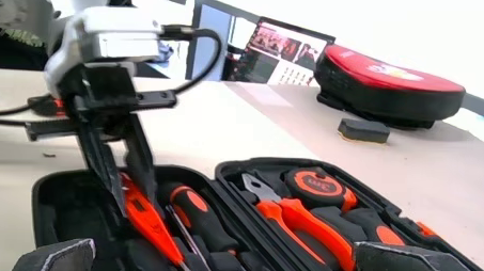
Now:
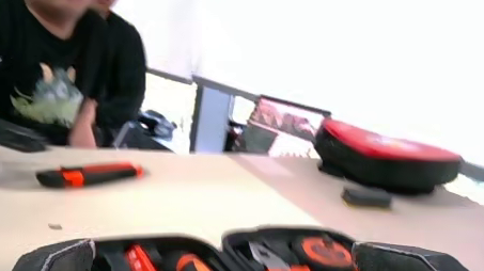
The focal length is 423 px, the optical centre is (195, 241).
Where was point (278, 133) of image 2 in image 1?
[278, 60]
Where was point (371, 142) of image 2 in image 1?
[373, 71]
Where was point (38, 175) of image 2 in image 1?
[30, 102]
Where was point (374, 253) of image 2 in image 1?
on the gripper
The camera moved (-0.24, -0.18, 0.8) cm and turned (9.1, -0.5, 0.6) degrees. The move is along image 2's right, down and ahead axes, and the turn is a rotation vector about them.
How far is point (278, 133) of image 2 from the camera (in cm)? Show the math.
Match in image 1: (278, 60)
Lens distortion: small
Corrected for the turn = (278, 60) rotated by (-9.1, 0.5, -0.6) degrees = (276, 134)
Disparity in x = 276 - 278 = -2 px, too small to triangulate
Estimated depth: about 108.4 cm
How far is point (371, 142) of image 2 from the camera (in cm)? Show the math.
Match in image 1: (373, 71)
Lens distortion: small
Corrected for the turn = (373, 71) rotated by (-9.1, 0.5, -0.6) degrees = (367, 143)
Disparity in x = 367 - 371 = -4 px, too small to triangulate
Estimated depth: about 69.6 cm
